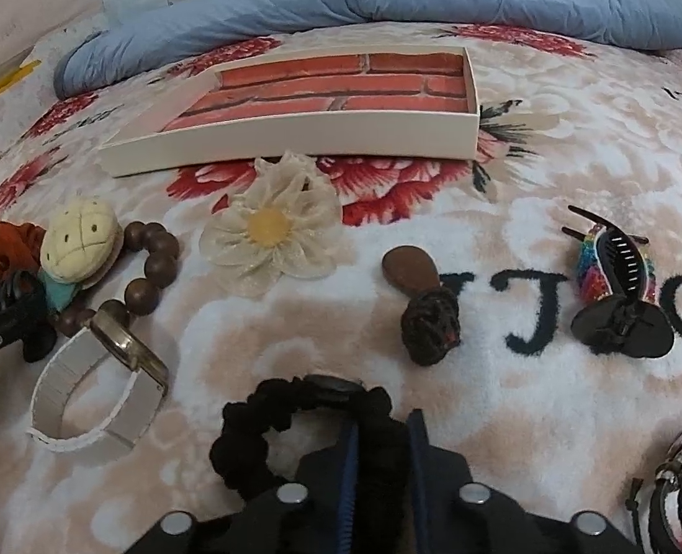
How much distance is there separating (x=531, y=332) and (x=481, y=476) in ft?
0.217

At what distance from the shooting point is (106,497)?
0.372 ft

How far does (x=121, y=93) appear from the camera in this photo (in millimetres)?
701

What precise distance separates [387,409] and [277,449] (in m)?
0.042

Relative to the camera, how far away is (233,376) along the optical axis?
0.494 ft

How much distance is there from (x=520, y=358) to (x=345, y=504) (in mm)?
98

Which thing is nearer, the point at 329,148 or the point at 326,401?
the point at 326,401

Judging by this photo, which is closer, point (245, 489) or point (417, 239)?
point (245, 489)

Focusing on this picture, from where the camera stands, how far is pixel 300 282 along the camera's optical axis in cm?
18.5

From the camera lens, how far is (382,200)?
0.225 meters

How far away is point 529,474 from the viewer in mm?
101

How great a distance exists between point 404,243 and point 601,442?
0.435 ft

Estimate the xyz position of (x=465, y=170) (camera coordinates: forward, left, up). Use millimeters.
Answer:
(242, -82, 73)

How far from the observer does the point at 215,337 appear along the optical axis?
0.549 ft

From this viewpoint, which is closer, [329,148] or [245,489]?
[245,489]

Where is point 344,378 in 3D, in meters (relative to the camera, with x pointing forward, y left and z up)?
(0.142, -0.001, -0.038)

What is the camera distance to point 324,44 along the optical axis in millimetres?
580
